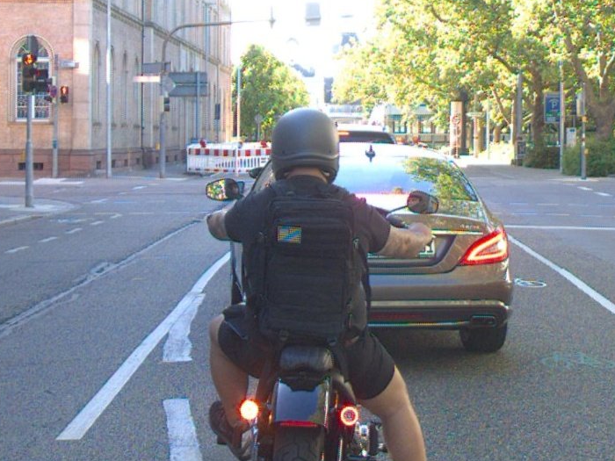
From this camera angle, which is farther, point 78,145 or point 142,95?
point 142,95

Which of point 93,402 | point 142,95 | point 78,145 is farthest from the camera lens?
point 142,95

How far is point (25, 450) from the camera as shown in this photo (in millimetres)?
7160

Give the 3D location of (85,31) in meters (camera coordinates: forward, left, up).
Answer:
(48.18, 7.52, 6.44)

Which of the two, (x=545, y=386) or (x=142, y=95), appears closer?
(x=545, y=386)

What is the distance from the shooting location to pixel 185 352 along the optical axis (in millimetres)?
10235

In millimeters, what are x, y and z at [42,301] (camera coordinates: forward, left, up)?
(13808, 2528, -644)

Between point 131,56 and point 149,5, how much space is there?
4.21 metres

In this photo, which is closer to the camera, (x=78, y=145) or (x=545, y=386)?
(x=545, y=386)

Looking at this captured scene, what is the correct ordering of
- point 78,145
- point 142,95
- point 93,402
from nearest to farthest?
point 93,402 < point 78,145 < point 142,95

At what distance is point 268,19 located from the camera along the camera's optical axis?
51600 millimetres

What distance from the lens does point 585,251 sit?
62.9 feet

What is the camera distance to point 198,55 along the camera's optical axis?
7807cm

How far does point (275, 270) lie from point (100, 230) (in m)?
19.0

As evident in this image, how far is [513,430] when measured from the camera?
24.5ft

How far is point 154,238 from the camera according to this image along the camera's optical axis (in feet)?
71.7

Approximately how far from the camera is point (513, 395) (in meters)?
8.59

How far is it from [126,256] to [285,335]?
13.8m

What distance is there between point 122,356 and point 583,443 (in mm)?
3981

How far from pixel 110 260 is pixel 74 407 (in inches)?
395

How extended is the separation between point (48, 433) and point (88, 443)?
40cm

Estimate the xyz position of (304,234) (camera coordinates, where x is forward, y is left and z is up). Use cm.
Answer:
(483, 1, -1)

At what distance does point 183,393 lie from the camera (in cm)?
863
